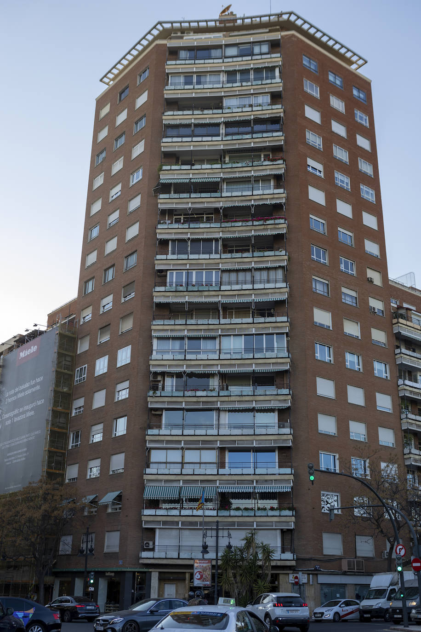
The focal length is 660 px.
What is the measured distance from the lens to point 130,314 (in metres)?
51.0

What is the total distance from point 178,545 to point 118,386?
12697mm

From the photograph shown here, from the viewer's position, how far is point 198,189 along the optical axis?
5484cm

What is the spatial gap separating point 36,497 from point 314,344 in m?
22.5

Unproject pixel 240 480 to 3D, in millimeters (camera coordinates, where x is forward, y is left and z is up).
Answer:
(43688, -1988, -10881)

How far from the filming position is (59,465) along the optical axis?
53531 millimetres

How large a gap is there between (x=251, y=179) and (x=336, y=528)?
27263 mm

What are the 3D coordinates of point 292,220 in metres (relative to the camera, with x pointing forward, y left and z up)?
(51.53, -6.35, 7.43)

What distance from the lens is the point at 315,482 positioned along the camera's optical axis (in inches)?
1726

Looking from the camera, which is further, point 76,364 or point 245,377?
point 76,364

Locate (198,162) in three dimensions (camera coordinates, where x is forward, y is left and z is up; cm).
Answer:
(5591, 99, 1295)

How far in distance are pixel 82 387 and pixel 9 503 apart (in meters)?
11.0

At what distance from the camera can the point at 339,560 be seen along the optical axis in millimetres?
43000

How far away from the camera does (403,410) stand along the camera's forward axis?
5222cm

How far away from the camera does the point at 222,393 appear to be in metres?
46.1

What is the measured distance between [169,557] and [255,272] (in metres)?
21.1

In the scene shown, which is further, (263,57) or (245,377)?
(263,57)

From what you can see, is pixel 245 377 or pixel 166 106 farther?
pixel 166 106

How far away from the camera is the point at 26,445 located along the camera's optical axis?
54.6m

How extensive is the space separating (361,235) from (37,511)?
109ft

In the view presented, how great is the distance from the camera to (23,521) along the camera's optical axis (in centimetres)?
4500
